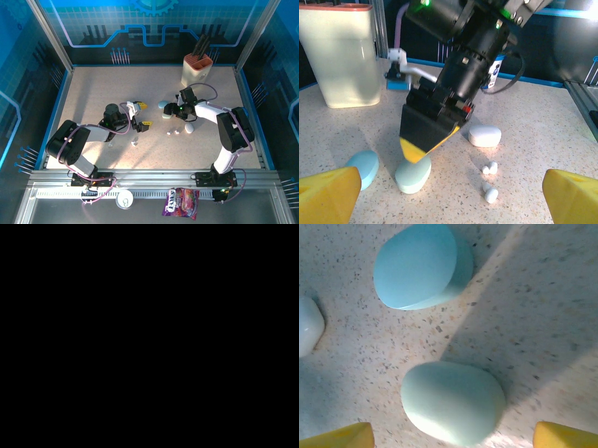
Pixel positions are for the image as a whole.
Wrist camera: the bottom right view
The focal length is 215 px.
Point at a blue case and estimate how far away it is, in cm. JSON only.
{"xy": [422, 264], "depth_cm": 10.7}
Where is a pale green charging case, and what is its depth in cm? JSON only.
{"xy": [454, 401], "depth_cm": 10.6}
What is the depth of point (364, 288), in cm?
17.1
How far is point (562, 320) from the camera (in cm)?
10.0
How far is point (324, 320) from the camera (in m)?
0.21
